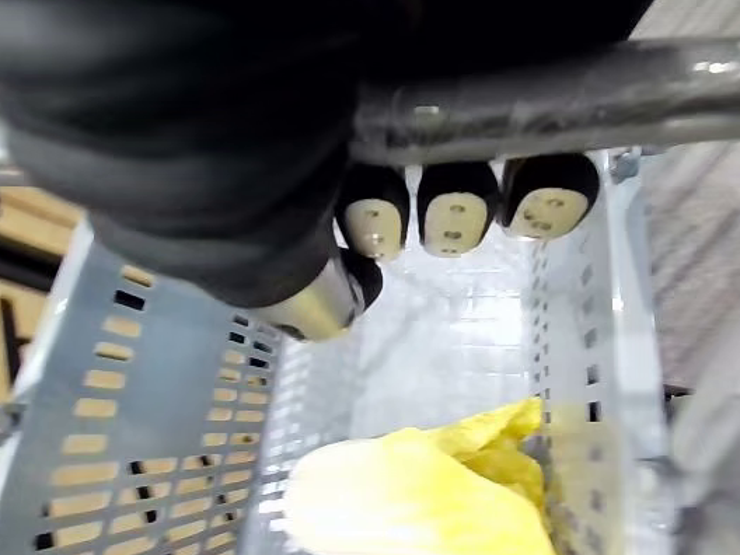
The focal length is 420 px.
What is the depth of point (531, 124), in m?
0.064
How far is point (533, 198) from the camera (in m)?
0.089
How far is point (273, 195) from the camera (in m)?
0.060
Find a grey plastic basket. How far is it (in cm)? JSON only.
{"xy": [456, 341], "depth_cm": 33.9}
